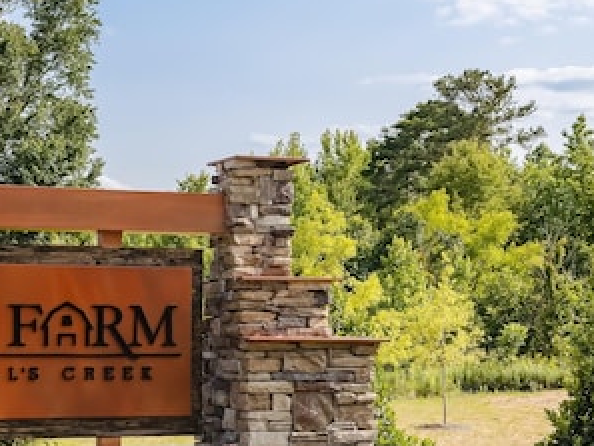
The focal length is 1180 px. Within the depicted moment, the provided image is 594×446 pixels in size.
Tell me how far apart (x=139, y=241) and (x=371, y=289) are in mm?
9618

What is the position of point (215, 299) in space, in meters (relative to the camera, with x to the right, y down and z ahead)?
(-0.68, 0.63, 9.72)

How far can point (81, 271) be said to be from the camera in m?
9.11

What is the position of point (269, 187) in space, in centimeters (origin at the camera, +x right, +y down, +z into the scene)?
(-23, -29, 960)

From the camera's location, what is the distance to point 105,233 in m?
9.19

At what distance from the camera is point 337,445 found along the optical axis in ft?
30.2

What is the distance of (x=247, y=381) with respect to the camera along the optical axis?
9.05 meters

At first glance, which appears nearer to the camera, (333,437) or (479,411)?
(333,437)

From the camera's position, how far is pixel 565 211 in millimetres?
40224

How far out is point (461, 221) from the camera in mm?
38862

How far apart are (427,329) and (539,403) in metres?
3.21

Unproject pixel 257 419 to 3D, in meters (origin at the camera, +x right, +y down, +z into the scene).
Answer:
(-0.31, 1.50, 9.03)

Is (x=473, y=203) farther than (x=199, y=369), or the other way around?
(x=473, y=203)

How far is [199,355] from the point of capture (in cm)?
949

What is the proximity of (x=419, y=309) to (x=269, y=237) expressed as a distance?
1258 cm

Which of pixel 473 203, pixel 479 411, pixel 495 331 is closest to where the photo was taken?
pixel 479 411

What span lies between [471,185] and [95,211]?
113ft

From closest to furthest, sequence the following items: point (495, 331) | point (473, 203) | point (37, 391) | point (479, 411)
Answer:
1. point (37, 391)
2. point (479, 411)
3. point (495, 331)
4. point (473, 203)

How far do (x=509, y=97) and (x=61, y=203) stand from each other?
43.7 metres

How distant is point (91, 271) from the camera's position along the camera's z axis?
9.14 m

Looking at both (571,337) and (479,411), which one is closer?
(571,337)

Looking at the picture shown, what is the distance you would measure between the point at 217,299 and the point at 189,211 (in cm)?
83

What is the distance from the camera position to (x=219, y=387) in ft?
31.2
